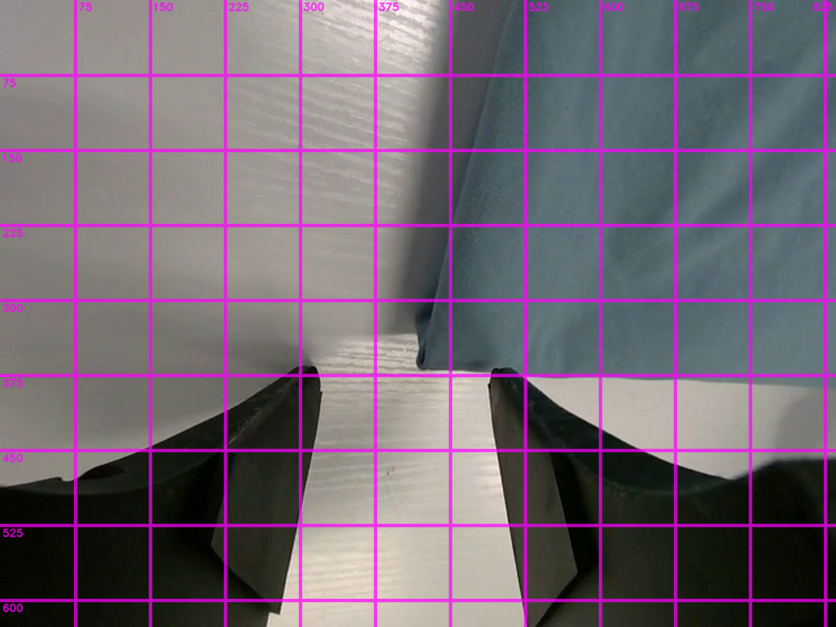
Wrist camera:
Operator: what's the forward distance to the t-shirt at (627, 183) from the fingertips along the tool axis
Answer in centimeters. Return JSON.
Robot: {"answer_cm": 4.8}
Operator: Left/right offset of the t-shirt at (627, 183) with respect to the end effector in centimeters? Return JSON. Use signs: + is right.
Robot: {"right_cm": 6.9}
